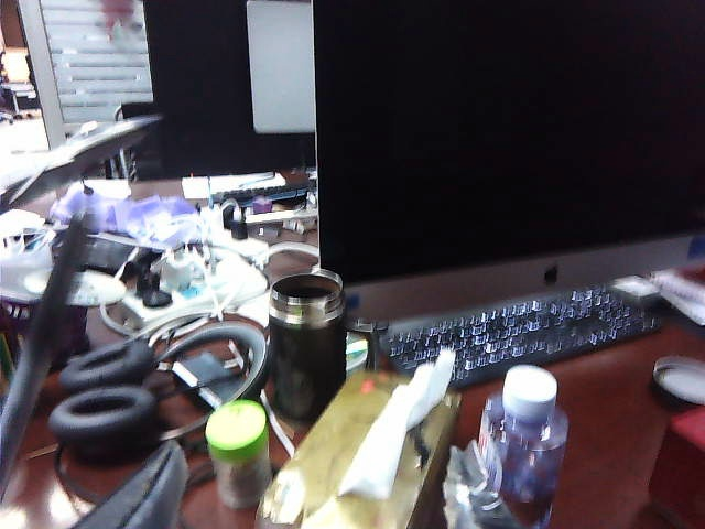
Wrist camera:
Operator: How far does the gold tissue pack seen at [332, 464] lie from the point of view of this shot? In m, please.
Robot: 0.372m
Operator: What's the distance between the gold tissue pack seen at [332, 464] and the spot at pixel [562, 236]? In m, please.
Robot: 0.442m
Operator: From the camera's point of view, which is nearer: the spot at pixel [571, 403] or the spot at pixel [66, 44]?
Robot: The spot at pixel [571, 403]
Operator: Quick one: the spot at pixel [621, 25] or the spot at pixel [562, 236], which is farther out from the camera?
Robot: The spot at pixel [562, 236]
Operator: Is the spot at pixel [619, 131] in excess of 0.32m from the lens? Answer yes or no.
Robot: Yes
